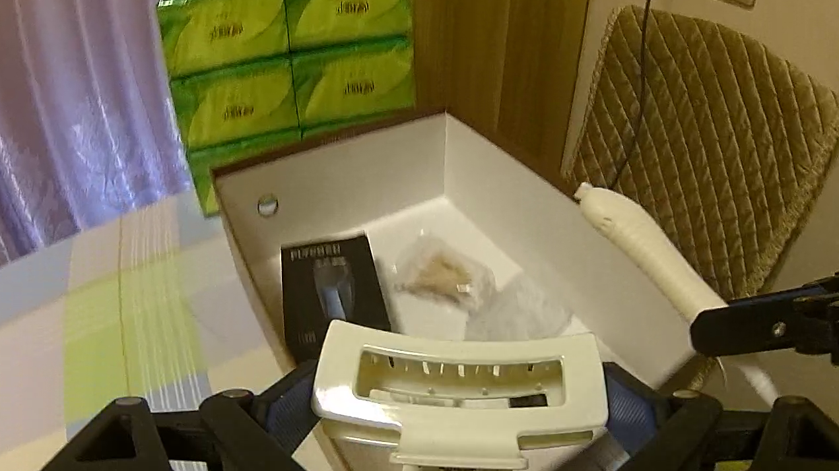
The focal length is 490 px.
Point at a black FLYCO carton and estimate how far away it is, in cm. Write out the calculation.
Pixel: (327, 278)
Edge pixels: (283, 307), (378, 282)
Span in the image = √((378 - 283)² + (307 - 282)²) = 98 px
Real span ≈ 7.9 cm
Distance = focal length × real span / span in the image = 490 × 7.9 / 98 = 39.5 cm
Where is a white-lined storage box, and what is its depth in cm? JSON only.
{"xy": [393, 180], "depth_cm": 50.4}
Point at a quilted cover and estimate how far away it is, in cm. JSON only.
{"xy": [738, 132], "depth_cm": 62.7}
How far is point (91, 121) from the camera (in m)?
1.031
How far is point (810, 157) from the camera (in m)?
0.538
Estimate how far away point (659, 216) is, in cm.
78.2
